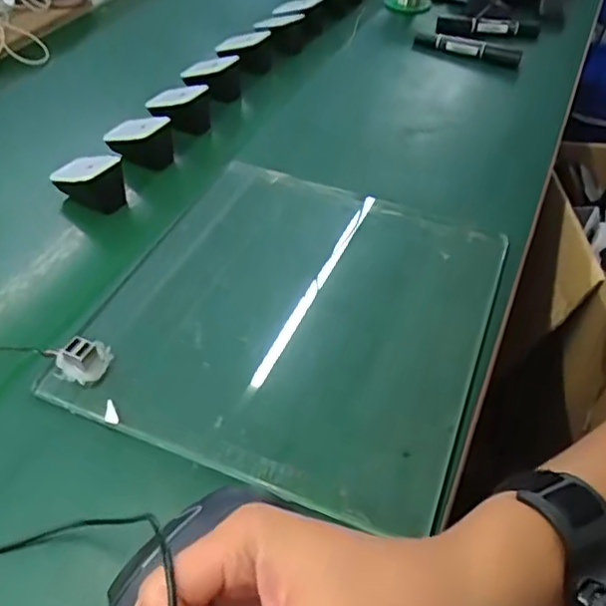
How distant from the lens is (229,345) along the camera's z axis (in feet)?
1.454

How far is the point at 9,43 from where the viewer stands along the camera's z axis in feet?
2.598

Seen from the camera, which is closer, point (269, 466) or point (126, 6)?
point (269, 466)

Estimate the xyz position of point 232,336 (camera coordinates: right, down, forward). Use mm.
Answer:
(-52, 25, 448)

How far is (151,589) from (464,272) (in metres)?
0.370

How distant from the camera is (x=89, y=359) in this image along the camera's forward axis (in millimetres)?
416

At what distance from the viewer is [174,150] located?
64.0 centimetres

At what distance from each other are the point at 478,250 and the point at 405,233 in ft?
0.215

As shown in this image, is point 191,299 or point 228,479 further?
point 191,299

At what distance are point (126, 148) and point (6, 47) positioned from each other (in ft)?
0.994

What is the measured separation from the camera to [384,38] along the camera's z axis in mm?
832

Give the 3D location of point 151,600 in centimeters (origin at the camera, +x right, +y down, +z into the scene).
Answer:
(-5.6, 10.9, 22.2)

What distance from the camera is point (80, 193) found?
55.6 centimetres

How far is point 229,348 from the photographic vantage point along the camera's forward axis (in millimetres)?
441

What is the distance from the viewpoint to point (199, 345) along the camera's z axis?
444 mm

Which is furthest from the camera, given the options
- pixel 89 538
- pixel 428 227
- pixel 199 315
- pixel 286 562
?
pixel 428 227

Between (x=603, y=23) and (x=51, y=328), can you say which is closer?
(x=51, y=328)

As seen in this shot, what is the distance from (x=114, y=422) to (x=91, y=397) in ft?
0.092

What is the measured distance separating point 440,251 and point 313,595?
35.5cm

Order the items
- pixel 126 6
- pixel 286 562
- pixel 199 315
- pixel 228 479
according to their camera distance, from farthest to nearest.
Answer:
1. pixel 126 6
2. pixel 199 315
3. pixel 228 479
4. pixel 286 562

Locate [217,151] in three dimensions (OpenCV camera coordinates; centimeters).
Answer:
(-9.9, -17.5, 70.0)

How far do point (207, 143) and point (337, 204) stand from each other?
0.705ft

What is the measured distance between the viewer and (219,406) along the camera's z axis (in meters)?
0.405
